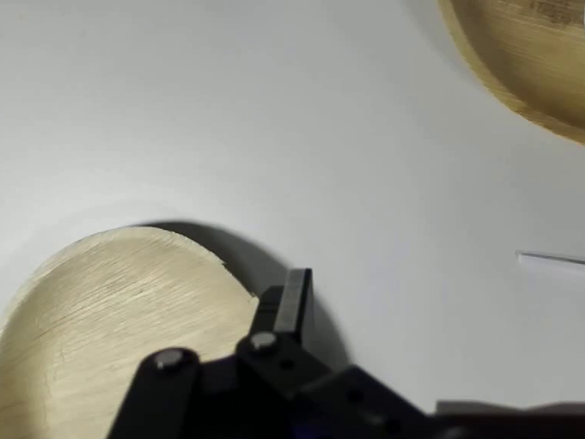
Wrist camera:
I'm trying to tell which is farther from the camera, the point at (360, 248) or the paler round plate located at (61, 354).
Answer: It's the paler round plate located at (61, 354).
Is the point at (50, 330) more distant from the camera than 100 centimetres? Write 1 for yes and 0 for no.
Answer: 0
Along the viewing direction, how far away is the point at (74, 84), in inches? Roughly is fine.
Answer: About 15 inches.
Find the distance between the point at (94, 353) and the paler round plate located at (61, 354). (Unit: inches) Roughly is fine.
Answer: About 1 inch, straight-line.
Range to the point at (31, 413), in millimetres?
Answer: Maybe 408 millimetres.
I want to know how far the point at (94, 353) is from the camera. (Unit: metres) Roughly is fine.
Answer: 0.40 metres, roughly.
